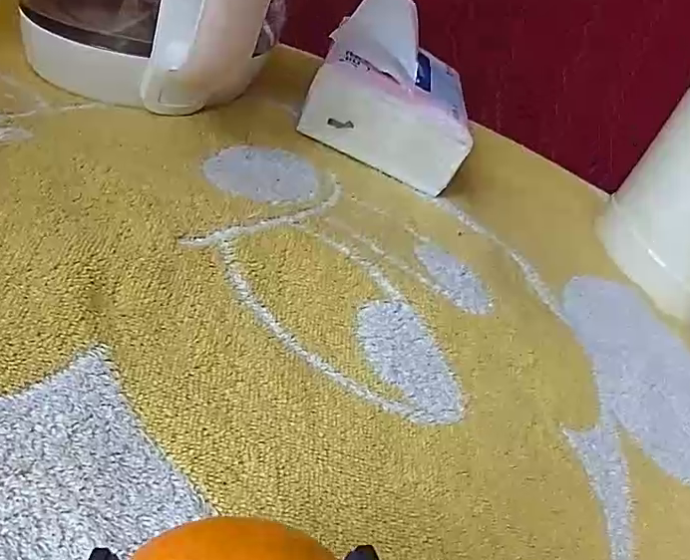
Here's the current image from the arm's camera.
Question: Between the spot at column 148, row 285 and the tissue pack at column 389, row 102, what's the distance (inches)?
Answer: 7.3 inches

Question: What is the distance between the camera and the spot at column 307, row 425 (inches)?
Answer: 7.3 inches

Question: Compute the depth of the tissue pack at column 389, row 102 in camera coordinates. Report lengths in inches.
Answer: 12.9 inches

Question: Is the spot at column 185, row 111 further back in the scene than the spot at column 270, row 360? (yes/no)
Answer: Yes

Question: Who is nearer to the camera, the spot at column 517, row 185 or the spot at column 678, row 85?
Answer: The spot at column 517, row 185

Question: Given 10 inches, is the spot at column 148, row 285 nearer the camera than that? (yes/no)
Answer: Yes

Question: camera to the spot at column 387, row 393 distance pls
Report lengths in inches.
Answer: 8.3 inches

